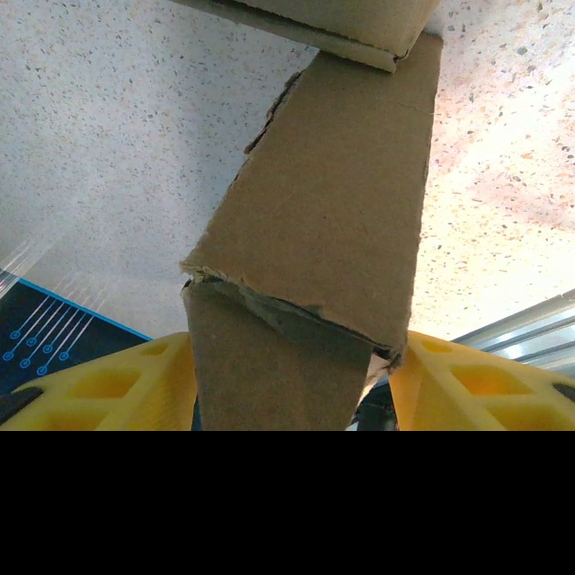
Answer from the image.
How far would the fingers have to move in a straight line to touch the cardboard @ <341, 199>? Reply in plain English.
The gap is 4.2 cm.
